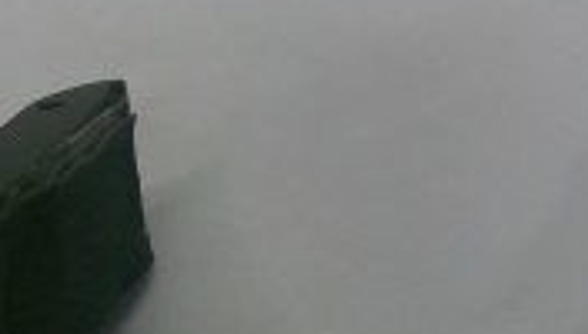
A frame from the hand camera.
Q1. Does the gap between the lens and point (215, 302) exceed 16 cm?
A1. nope

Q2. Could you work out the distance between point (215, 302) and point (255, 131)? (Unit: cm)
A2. around 2.8 cm

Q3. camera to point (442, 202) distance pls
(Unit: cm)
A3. around 10.4 cm

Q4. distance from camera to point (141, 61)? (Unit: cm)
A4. around 12.3 cm

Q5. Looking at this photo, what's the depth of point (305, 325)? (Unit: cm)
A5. around 9.6 cm

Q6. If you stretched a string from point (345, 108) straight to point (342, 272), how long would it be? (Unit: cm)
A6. around 2.8 cm

